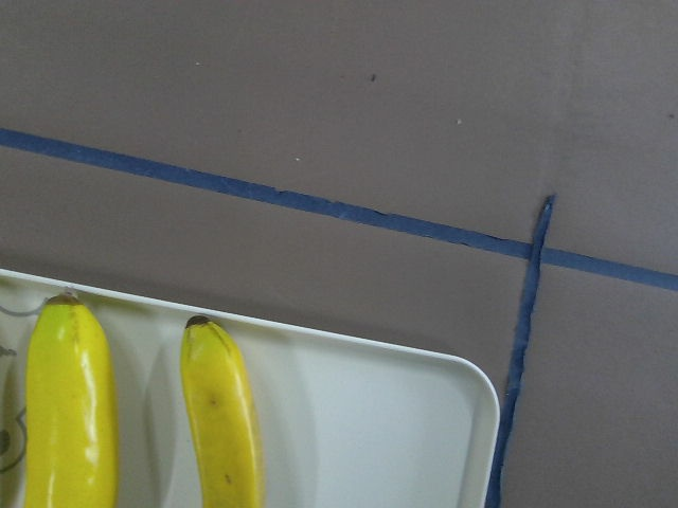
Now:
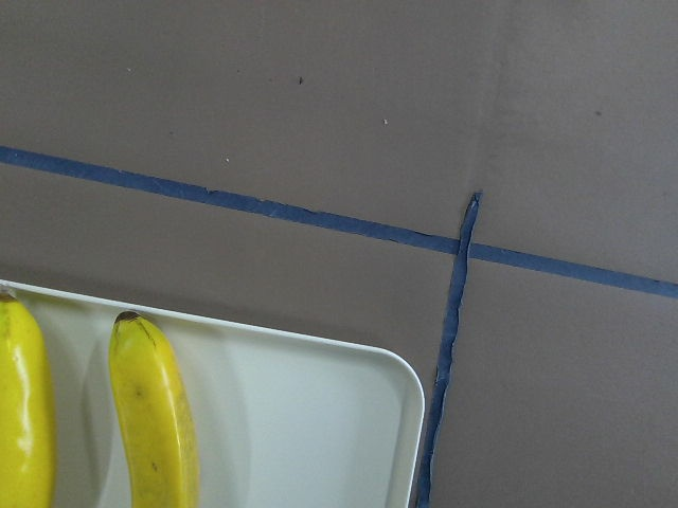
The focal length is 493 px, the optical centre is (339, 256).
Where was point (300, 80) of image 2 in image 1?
[372, 78]
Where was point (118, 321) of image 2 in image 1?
[189, 326]
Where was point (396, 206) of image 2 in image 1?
[468, 209]
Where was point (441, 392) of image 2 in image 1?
[512, 401]
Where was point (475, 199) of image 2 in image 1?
[548, 202]
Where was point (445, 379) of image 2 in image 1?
[516, 388]
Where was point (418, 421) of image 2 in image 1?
[493, 433]
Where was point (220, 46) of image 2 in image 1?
[289, 39]
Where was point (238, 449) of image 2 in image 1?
[306, 459]
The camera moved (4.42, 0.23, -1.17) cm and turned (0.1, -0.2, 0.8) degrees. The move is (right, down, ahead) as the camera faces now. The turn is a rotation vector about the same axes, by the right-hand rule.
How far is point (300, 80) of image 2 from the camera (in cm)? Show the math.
Match in image 1: (372, 78)
Lens distortion: small
With the camera's turn undone = (372, 78) rotated by (-0.1, 0.2, -0.8) degrees = (371, 78)
Shift in x = 371 - 300 = 71 px
Pixels from centre = 371 - 339 = 32 px
Depth = (focal length * move right - pixels from centre * move ahead) / shift = (493 * 4.42 - 32 * (-1.17)) / 71 = (2179.06 - (-37.44)) / 71 = 2216.5 / 71 = 31.2 cm
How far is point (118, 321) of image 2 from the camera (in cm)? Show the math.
Match in image 1: (189, 326)
Lens distortion: small
With the camera's turn undone = (189, 326) rotated by (-0.1, 0.2, -0.8) degrees = (192, 329)
Shift in x = 192 - 118 = 74 px
Pixels from centre = 192 - 339 = -147 px
Depth = (focal length * move right - pixels from centre * move ahead) / shift = (493 * 4.42 - (-147) * (-1.17)) / 74 = (2179.06 - 171.99) / 74 = 2007.07 / 74 = 27.1 cm
